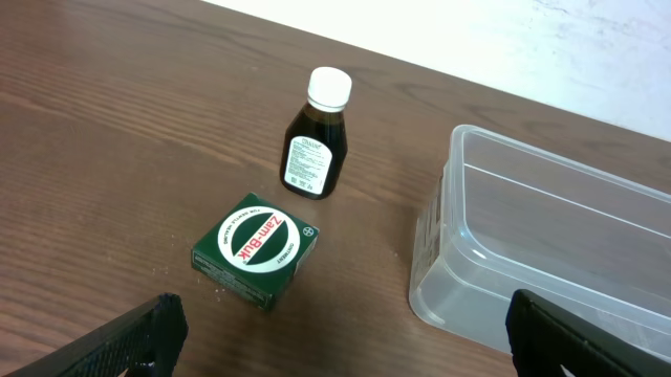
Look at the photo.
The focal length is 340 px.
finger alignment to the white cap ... 0.6 centimetres to the left; 3.0 centimetres up
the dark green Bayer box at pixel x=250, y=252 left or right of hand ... left
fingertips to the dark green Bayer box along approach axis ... 11.6 centimetres
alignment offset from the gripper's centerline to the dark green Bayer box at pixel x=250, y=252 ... 5.9 centimetres to the left; 6.7 centimetres down
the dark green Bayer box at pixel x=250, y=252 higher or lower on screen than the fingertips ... higher
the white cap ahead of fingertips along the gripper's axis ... 17.7 centimetres
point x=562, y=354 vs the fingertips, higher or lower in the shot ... lower
